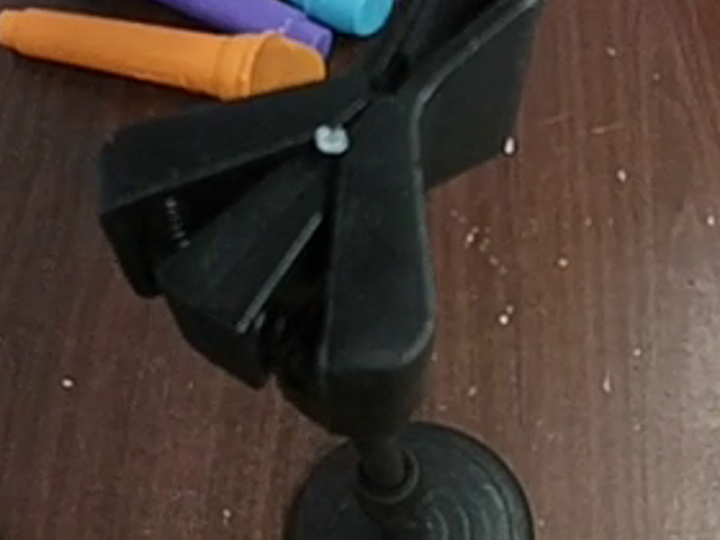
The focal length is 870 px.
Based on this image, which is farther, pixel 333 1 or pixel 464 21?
pixel 333 1

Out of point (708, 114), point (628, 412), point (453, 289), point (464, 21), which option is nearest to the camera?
point (464, 21)

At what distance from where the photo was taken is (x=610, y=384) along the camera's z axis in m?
0.408

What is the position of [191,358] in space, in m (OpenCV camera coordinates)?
(-0.087, 0.045, 0.440)

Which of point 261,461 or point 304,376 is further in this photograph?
point 261,461

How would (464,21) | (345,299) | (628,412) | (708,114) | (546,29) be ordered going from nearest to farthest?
(345,299), (464,21), (628,412), (708,114), (546,29)

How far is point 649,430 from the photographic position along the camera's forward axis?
39.6 centimetres

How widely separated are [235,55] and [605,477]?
295 mm

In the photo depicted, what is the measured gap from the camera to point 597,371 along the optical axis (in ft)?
1.352

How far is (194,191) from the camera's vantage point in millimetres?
119

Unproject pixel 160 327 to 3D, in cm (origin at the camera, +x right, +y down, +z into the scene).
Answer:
(-10.5, 3.1, 45.1)

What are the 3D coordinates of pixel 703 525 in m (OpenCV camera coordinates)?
(0.158, 0.122, 0.373)

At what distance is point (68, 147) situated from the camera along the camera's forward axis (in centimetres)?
50.9

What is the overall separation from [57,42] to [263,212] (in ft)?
1.516

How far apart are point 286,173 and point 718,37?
46.3 centimetres

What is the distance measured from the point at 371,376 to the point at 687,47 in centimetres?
46.5

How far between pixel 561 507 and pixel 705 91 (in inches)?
10.27

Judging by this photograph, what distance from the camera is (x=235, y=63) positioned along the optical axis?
18.43 inches

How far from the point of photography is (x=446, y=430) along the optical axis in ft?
1.317

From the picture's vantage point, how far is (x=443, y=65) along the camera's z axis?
11.7cm

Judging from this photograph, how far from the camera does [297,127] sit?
115 millimetres

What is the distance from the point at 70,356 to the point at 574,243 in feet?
0.901
